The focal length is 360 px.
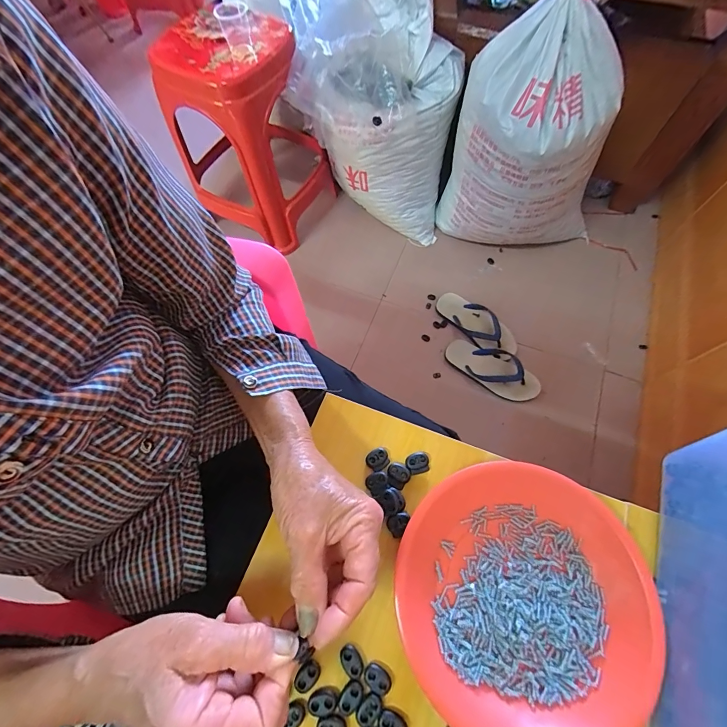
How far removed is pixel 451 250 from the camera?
3.443 feet

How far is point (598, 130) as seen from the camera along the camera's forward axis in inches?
26.91

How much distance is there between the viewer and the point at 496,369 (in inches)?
34.76

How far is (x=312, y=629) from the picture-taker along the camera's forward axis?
0.234 meters

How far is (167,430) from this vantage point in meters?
0.320

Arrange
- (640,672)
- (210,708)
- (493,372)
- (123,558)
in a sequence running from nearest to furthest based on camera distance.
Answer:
(210,708), (640,672), (123,558), (493,372)

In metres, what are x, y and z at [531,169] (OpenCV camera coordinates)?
(0.345, -0.399, 0.743)

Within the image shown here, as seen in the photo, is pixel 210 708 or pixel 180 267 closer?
pixel 210 708

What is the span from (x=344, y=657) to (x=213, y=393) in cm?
26.9

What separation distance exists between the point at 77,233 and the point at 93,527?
9.60 inches

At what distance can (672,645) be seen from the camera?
262 millimetres

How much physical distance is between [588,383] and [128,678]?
3.154ft

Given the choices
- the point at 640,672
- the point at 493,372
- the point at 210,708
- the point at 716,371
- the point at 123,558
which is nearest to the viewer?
the point at 210,708

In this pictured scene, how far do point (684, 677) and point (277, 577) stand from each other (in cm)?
29.6

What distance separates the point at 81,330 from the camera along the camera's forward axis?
0.217 meters

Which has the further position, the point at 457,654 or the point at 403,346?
the point at 403,346

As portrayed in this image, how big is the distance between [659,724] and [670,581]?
0.304 feet

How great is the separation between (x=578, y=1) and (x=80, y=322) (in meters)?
0.891

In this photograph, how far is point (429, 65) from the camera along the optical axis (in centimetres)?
80.9

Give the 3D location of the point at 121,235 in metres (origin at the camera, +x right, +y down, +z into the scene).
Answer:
(-0.161, -0.085, 0.240)

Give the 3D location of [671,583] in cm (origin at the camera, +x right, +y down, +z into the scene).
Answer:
(23.9, 17.0, 28.0)

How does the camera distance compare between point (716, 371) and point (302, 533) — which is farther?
point (716, 371)

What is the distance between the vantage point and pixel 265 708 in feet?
0.683
